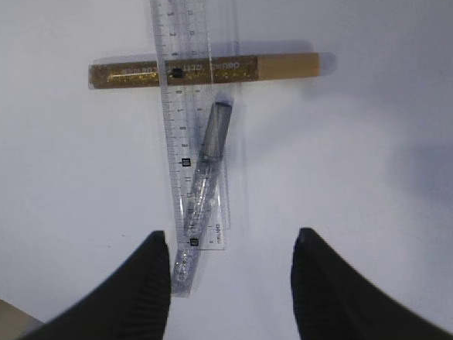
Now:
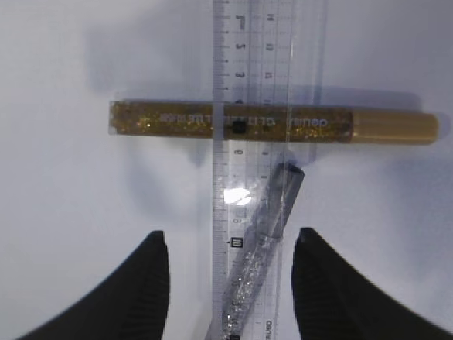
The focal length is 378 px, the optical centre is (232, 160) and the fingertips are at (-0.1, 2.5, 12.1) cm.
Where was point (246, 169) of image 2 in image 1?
[186, 104]
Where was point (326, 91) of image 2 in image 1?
[241, 44]
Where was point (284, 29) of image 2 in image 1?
out of view
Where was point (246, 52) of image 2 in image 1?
[175, 17]
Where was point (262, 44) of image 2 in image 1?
[185, 11]
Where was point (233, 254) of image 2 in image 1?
[184, 172]
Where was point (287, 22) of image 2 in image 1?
out of view
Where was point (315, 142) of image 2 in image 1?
[233, 81]
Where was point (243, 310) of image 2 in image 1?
[198, 217]
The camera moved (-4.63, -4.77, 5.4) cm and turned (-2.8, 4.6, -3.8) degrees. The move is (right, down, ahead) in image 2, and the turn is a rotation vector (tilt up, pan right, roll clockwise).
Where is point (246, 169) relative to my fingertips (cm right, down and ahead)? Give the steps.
Match in image 1: (186, 104)
Lens distortion: small
Corrected for the turn = (186, 104) rotated by (2.8, -4.6, 3.8) degrees = (159, 80)
Disparity in y = 80 - 169 = -89 px
Pixels from centre = 80 - 160 = -80 px
Depth = (focal length * move down - pixels from centre * move ahead) / disparity = (378 * (-4.77) - (-80) * 5.4) / (-89) = (-1803.06 - (-432)) / (-89) = -1371.06 / (-89) = 15.4 cm
Right of the camera = (x - centre x) * depth / focal length = (246 - 232) * 15.4 / 378 = 0.6 cm
Down from the camera = (y - centre y) * depth / focal length = (169 - 160) * 15.4 / 378 = 0.4 cm
From the fingertips = (right, down, depth) - fingertips = (0.6, 0.4, 15.4) - (-0.1, 2.5, 12.1) = (0.7, -2.1, 3.3) cm
Between the fingers? no
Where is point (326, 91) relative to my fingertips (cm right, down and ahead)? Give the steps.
Match in image 1: (241, 44)
Lens distortion: small
Corrected for the turn = (241, 44) rotated by (2.8, -4.6, 3.8) degrees = (219, 23)
Disparity in x = 219 - 326 = -107 px
Pixels from centre = 219 - 232 = -13 px
Depth = (focal length * move right - pixels from centre * move ahead) / disparity = (378 * (-4.63) - (-13) * 5.4) / (-107) = (-1750.14 - (-70.2)) / (-107) = -1679.94 / (-107) = 15.7 cm
Right of the camera = (x - centre x) * depth / focal length = (326 - 232) * 15.7 / 378 = 3.9 cm
Down from the camera = (y - centre y) * depth / focal length = (91 - 160) * 15.7 / 378 = -2.9 cm
From the fingertips = (right, down, depth) - fingertips = (3.9, -2.9, 15.7) - (-0.1, 2.5, 12.1) = (4.0, -5.4, 3.6) cm
Between the fingers? no
